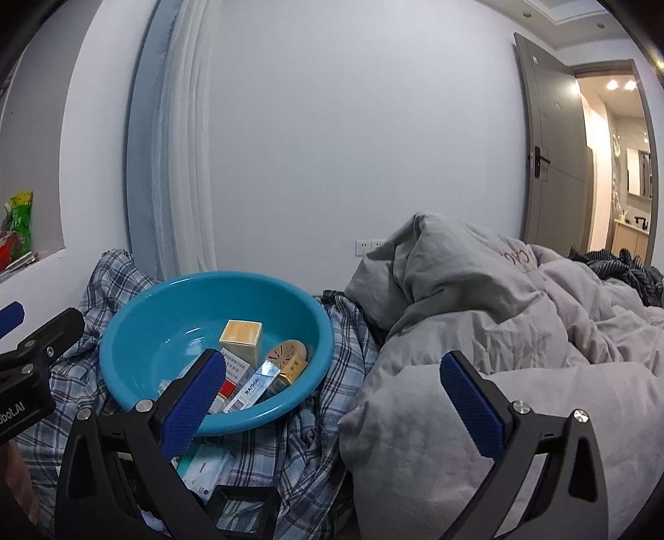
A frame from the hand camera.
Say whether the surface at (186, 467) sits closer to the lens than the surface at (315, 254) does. Yes.
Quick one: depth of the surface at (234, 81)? 93 cm.
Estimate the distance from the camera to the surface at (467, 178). 112 cm.
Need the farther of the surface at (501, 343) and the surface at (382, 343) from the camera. The surface at (382, 343).
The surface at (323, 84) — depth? 101 cm.
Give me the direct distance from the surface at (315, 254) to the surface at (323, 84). 93 cm.
